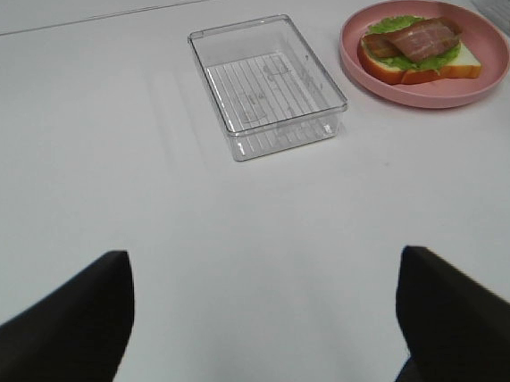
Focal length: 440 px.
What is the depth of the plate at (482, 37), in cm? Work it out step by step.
Real size ≈ 20.4 cm
Edge pixels: (340, 44), (509, 63)
Size in pixels = √((509 - 340)² + (63 - 44)²) = 170 px
Depth = focal length · real size / size in pixels = 440 · 20.4 / 170 = 52.8 cm
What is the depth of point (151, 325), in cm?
36.1
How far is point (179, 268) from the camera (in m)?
0.394
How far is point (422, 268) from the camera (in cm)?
10.5
